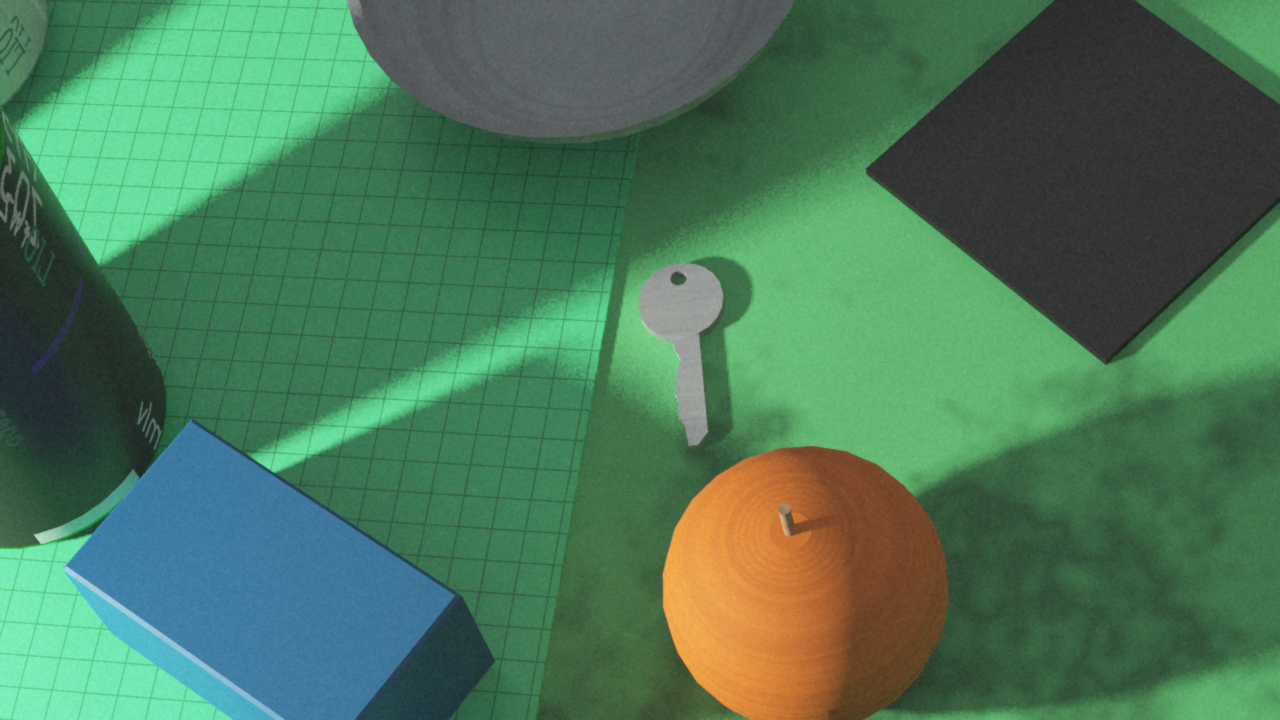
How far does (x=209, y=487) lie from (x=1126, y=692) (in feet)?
0.68

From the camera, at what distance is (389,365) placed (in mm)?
710

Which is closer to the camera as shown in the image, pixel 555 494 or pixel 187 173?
pixel 555 494

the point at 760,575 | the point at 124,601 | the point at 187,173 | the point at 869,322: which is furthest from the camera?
the point at 187,173

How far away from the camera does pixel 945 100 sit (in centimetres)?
72.0

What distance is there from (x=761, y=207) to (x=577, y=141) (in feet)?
0.16

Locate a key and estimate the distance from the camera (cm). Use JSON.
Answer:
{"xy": [684, 330], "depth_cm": 70.0}

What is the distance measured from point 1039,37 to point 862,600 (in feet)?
0.59

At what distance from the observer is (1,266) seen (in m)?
0.62

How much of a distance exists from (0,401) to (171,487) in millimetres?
43

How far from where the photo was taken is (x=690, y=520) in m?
0.63

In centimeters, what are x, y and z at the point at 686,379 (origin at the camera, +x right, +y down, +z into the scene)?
(1.1, 0.5, 69.4)

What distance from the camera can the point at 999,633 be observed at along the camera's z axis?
65.3 cm

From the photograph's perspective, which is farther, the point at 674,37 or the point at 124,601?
the point at 674,37

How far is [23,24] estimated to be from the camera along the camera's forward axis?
0.76 metres

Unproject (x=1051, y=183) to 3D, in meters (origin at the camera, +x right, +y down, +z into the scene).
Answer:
(0.097, -0.042, 0.704)

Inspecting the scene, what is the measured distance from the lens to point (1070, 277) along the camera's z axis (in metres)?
0.69

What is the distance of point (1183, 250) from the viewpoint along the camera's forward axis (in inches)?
27.14
